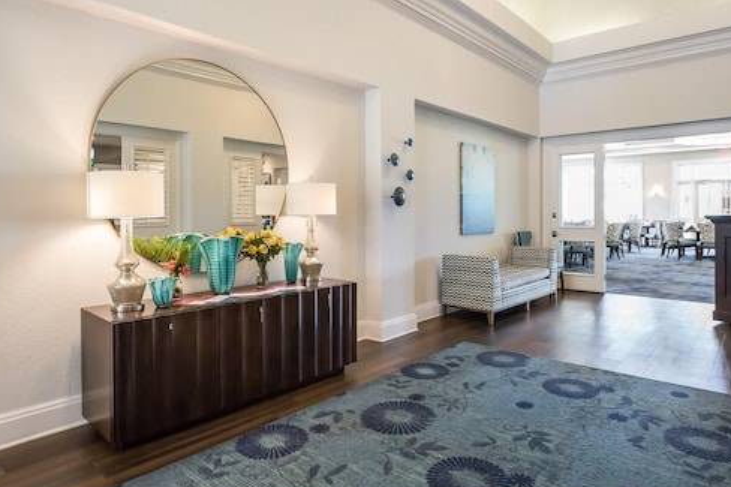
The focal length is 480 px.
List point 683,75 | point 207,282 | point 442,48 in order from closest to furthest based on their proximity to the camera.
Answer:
1. point 207,282
2. point 442,48
3. point 683,75

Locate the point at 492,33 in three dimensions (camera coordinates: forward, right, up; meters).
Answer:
(5.77, 1.57, 2.60)

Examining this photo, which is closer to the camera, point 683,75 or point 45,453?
point 45,453

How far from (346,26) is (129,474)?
363 centimetres

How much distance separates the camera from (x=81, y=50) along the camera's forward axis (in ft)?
9.00

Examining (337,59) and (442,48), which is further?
(442,48)

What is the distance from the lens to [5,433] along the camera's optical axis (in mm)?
2606

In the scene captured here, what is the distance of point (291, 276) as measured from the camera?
375cm

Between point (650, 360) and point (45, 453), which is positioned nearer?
point (45, 453)

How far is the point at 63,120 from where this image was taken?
2702 mm

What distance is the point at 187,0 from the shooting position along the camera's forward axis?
2.99 metres

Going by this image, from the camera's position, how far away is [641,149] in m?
15.1

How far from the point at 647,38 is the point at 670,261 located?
7366 mm

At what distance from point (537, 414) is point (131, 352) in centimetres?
239

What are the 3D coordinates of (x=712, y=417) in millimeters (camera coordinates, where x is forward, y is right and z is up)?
(2919, 2095, -1045)

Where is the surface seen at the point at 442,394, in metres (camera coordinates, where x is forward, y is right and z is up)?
(3.32, 0.53, -1.03)

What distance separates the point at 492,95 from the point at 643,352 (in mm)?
3648

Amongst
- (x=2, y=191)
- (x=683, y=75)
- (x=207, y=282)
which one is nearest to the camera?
(x=2, y=191)

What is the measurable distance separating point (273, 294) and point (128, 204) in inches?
44.4

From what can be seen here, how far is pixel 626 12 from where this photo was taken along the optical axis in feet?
22.1

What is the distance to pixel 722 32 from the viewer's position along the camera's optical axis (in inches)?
230

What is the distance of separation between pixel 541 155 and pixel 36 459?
24.7ft

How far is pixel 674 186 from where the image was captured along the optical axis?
15.6m
